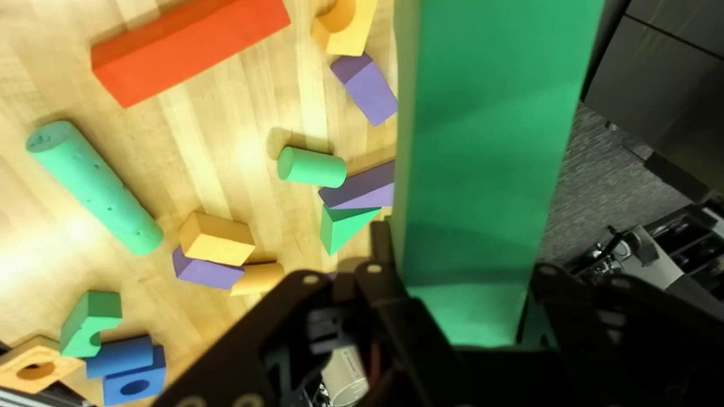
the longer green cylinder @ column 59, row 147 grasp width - 1.5 in.
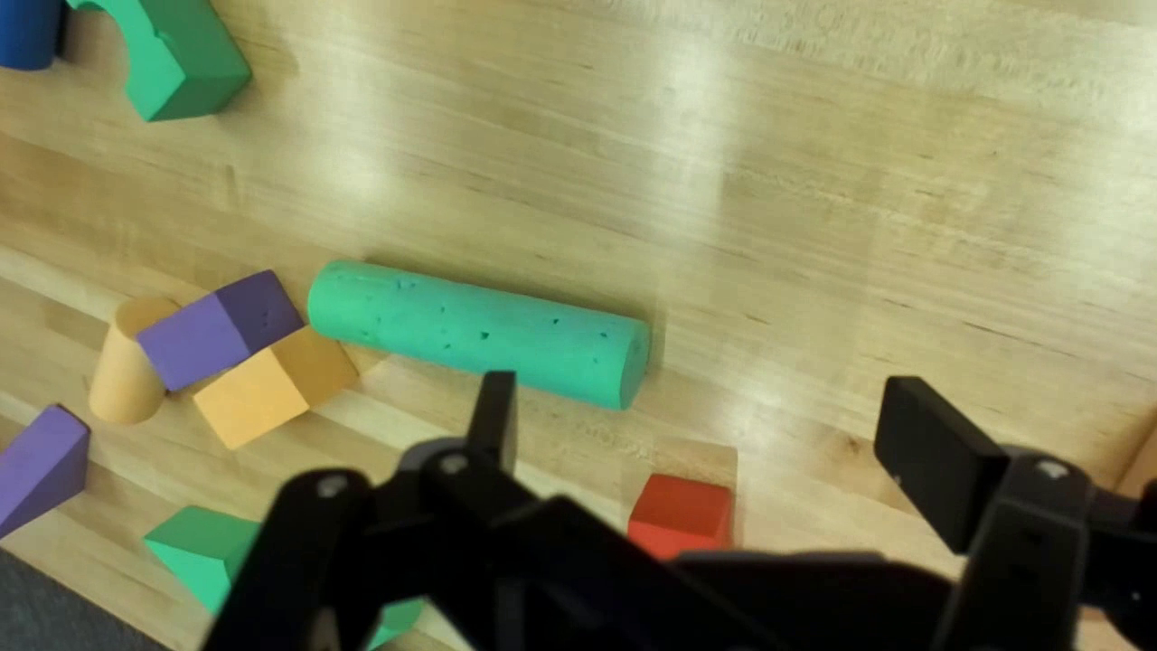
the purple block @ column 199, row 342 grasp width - 1.4 in.
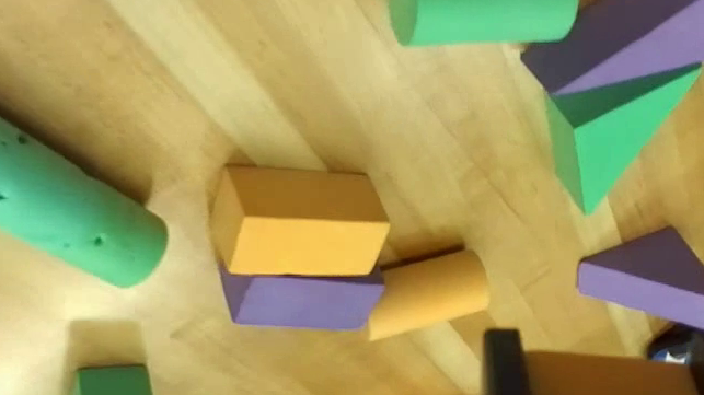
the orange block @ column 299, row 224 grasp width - 2.0 in.
